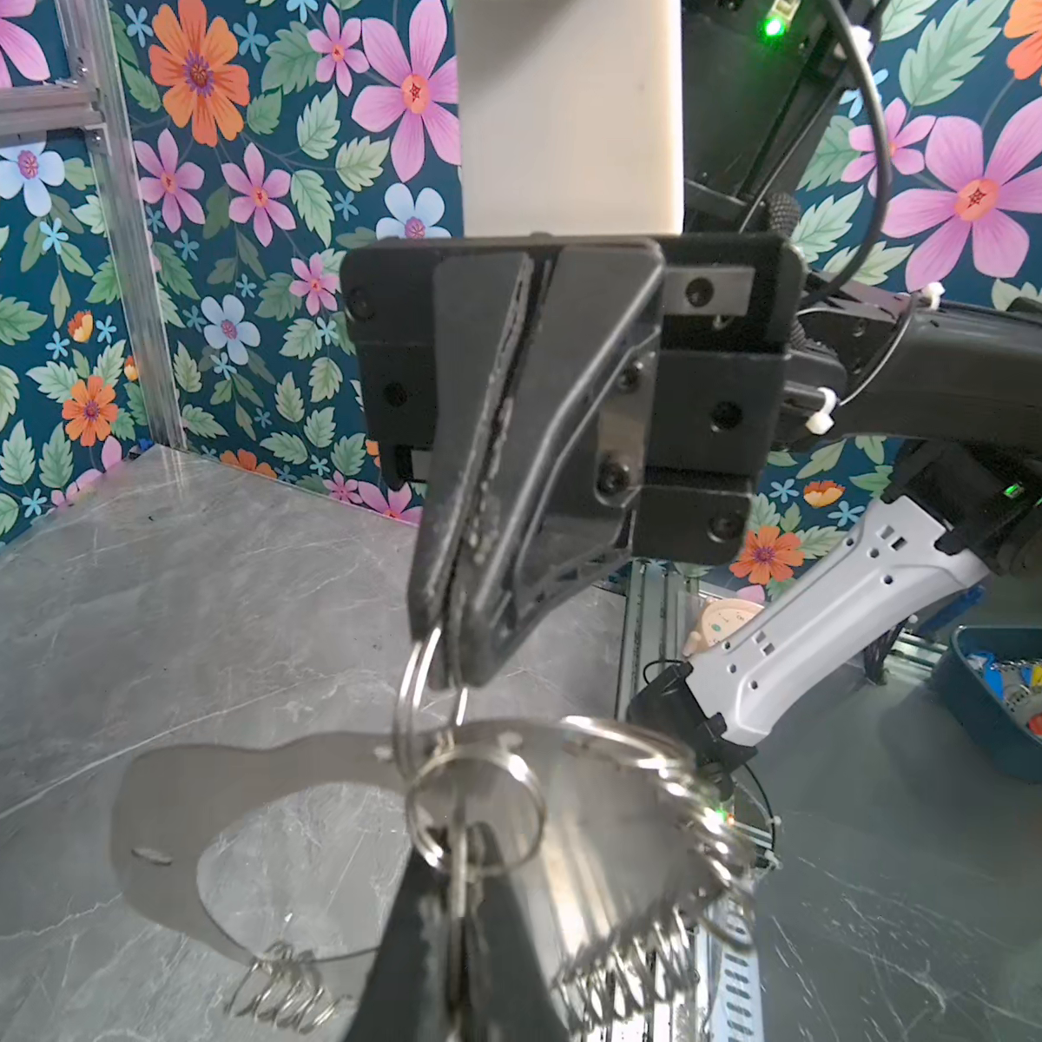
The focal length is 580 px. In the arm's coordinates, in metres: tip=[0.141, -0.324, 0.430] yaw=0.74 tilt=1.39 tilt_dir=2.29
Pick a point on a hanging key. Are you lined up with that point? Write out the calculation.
Hanging key: at (459, 870)
Where the gripper would land if it went straight down: (453, 863)
Offset right in the image ≈ -0.001 m
Offset up in the image ≈ -0.007 m
Image right, in the arm's axes = (cos(yaw), sin(yaw)) = (cos(0.74), sin(0.74)) = (0.738, 0.674)
Image up, in the arm's axes = (-sin(yaw), cos(yaw)) = (-0.674, 0.738)
Move = offset right × image right + offset up × image up = -0.001 × (0.738, 0.674) + (-0.007) × (-0.674, 0.738) = (0.004, -0.006) m
Goal = tip + move = (0.141, -0.324) + (0.004, -0.006) = (0.145, -0.330) m
Length of the move = √(0.004² + (-0.006)²) = 0.007 m
Lined up (within 0.02 m)? 0.007 < 0.02, so yes
